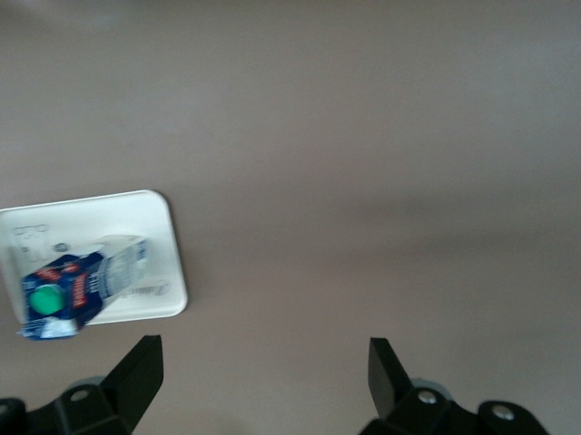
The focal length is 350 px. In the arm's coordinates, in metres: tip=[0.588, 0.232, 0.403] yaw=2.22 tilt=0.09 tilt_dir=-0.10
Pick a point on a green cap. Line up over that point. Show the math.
Green cap: at (47, 299)
Where the gripper would land: (298, 210)
Offset right in the picture ≈ -0.279 m
Offset up in the picture ≈ -0.071 m
Picture right, in the arm's axes = (cos(yaw), sin(yaw)) = (cos(2.22), sin(2.22)) = (-0.605, 0.797)
Picture up, in the arm's axes = (-sin(yaw), cos(yaw)) = (-0.797, -0.605)
Move = offset right * picture right + offset up * picture up = -0.279 * (-0.605, 0.797) + (-0.071) * (-0.797, -0.605) = (0.225, -0.179) m
Target = tip + move = (0.588, 0.232) + (0.225, -0.179) = (0.813, 0.053) m
Distance to move = sqrt(0.225^2 + (-0.179)^2) = 0.288 m
Lined up to begin with (within 0.02 m)? 0.288 >= 0.02, so no
